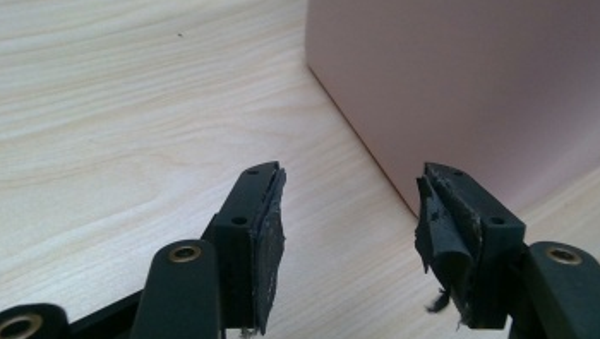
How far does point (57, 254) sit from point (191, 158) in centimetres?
6.6

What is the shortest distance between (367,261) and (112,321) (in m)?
0.111

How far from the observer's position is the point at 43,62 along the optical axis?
0.686ft

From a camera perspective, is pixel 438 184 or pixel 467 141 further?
pixel 467 141

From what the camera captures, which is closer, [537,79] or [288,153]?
[537,79]

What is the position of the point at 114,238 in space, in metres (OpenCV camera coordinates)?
(-0.075, 0.028, 0.155)

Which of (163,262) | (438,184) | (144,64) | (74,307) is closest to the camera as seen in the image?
(163,262)

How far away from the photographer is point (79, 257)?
14.9cm

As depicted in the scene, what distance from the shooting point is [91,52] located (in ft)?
0.713

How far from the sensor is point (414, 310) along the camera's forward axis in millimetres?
147

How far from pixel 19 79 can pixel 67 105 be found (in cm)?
3.3

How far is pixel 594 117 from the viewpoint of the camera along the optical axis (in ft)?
0.349

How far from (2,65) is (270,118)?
0.144 m

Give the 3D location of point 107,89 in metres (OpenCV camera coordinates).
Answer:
(-0.101, -0.042, 0.202)

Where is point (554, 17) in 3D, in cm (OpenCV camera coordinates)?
(6.6, -4.0, 9.3)

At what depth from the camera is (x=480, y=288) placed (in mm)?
74

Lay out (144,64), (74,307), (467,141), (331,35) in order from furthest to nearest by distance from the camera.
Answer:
1. (144,64)
2. (331,35)
3. (74,307)
4. (467,141)

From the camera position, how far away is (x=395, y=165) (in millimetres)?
173

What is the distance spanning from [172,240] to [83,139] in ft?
0.234

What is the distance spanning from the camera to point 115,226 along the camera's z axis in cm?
15.8

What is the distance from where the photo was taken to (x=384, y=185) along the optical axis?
0.181 meters

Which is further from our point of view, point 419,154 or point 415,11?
point 419,154
